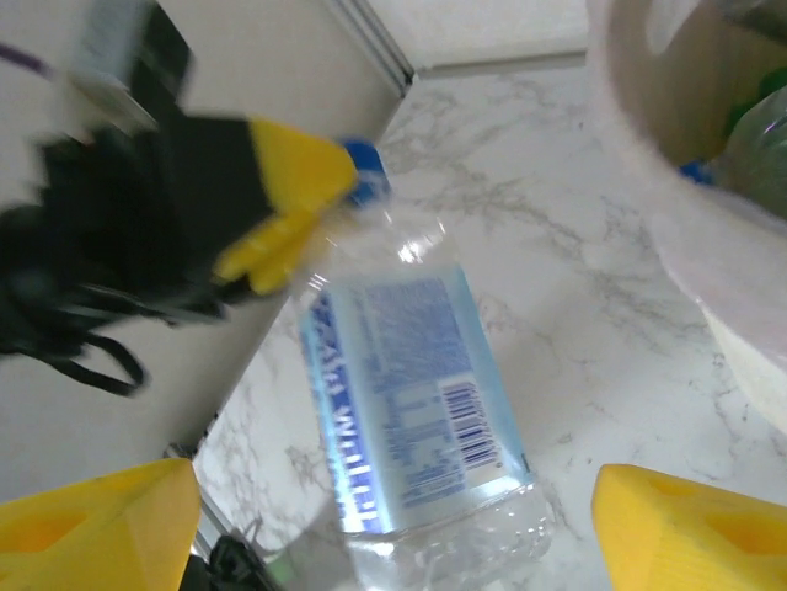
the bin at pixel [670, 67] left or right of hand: right
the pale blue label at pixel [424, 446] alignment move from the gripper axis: 1 centimetre right / 3 centimetres down
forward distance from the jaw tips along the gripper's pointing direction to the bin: 19 centimetres
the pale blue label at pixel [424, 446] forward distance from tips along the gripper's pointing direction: 4 centimetres
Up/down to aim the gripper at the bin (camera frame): up
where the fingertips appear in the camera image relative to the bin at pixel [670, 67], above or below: below
